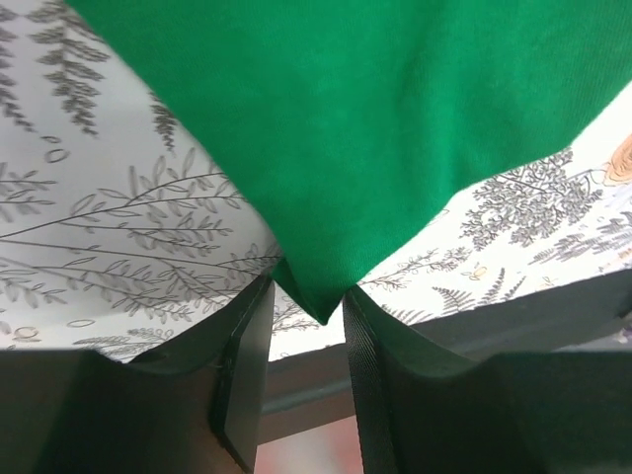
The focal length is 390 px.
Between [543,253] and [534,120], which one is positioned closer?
[534,120]

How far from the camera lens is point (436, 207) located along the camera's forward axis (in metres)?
0.136

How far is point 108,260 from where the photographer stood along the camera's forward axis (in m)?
0.119

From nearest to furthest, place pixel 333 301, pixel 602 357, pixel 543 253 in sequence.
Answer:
1. pixel 602 357
2. pixel 333 301
3. pixel 543 253

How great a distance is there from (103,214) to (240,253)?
0.045 metres

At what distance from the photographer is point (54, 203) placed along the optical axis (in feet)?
0.330

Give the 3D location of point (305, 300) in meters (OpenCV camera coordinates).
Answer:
(-0.001, 0.024, 0.153)

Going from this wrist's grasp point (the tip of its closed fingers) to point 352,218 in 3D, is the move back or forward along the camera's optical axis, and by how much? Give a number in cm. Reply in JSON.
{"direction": "back", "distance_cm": 1.9}

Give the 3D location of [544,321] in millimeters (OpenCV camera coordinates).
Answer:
(182, 62, 295)

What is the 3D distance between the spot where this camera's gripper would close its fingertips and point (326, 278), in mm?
10

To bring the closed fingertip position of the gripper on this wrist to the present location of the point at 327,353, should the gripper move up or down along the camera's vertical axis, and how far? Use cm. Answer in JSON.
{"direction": "down", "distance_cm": 4.4}

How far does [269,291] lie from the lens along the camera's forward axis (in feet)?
0.439

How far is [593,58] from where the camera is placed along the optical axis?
98 mm

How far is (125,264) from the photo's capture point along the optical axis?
12.3 cm

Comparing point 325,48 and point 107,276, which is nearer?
point 325,48

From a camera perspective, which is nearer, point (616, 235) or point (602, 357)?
point (602, 357)

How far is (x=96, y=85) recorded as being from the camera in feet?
0.275

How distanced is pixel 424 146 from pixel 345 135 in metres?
0.025

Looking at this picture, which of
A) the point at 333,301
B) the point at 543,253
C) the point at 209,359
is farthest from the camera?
the point at 543,253

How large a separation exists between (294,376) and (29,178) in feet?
0.557

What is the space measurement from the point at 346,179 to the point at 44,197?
3.24 inches

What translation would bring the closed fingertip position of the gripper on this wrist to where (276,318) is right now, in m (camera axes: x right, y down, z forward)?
(-0.013, 0.017, 0.023)

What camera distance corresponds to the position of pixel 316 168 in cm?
11.4

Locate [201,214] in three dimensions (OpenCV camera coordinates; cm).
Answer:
(-3.3, -0.8, 11.8)

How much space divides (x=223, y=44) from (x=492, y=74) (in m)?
0.069

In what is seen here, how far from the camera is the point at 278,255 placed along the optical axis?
14.3 centimetres

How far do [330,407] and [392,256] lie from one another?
6.15 inches
